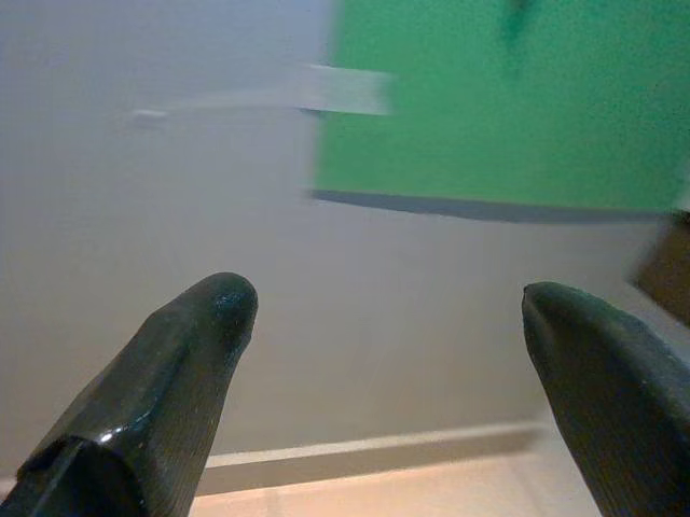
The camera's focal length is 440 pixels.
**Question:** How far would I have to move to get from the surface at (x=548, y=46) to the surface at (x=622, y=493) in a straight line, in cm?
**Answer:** approximately 53.2 cm

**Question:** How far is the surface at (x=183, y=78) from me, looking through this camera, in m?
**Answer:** approximately 0.421 m

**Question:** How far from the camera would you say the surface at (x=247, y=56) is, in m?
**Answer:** approximately 0.422 m

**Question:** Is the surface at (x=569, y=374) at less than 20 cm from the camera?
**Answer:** yep

